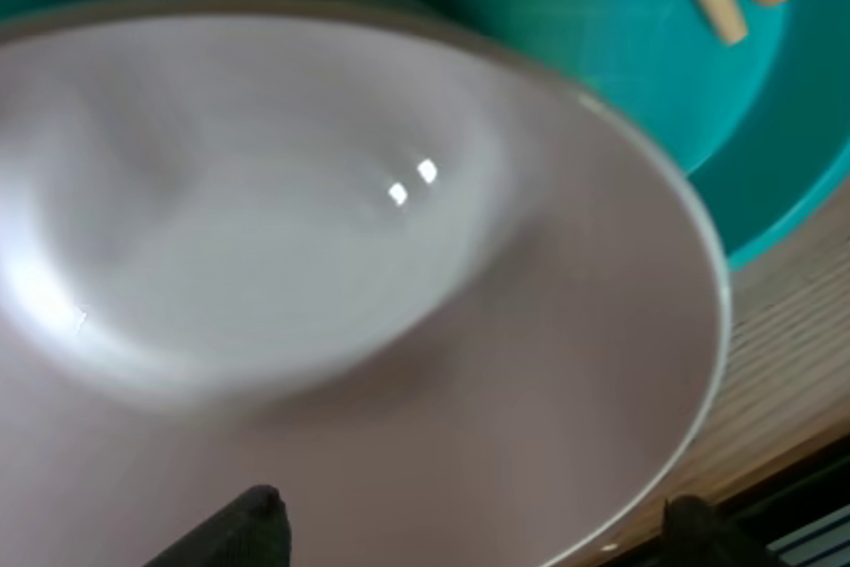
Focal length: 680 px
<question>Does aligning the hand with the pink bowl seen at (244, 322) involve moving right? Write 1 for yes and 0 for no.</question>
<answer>0</answer>
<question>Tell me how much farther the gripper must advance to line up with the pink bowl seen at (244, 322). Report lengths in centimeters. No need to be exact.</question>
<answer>About 4 centimetres</answer>
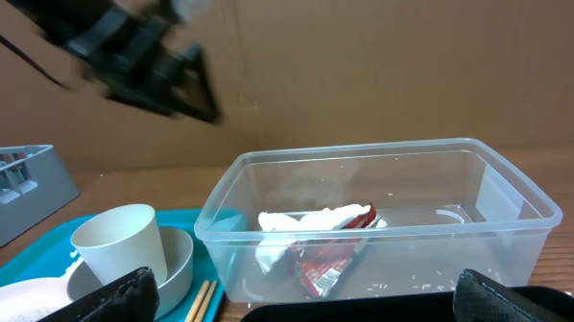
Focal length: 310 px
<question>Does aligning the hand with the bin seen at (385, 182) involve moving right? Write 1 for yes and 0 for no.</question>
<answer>1</answer>
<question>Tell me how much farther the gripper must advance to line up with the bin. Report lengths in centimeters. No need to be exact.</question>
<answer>About 31 centimetres</answer>
